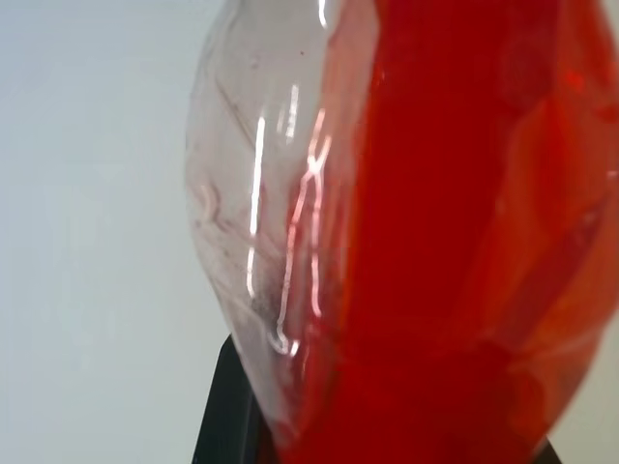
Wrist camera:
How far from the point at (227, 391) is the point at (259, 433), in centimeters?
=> approx. 0.9 cm
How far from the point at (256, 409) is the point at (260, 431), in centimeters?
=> approx. 0.3 cm
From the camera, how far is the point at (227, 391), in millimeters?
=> approx. 64 mm
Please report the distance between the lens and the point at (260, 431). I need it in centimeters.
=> approx. 6.0 cm
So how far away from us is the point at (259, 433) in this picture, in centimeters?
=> approx. 5.9 cm
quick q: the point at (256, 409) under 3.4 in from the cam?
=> yes
